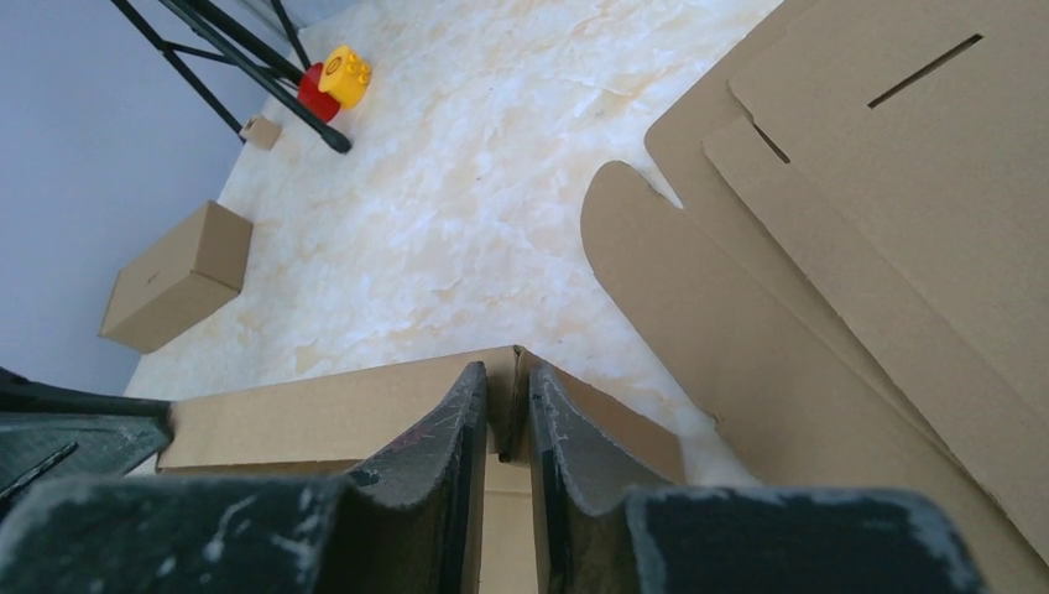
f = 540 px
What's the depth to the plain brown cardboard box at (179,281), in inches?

About 20.3 inches.

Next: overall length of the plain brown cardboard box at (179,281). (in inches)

It comes to about 7.9 inches.

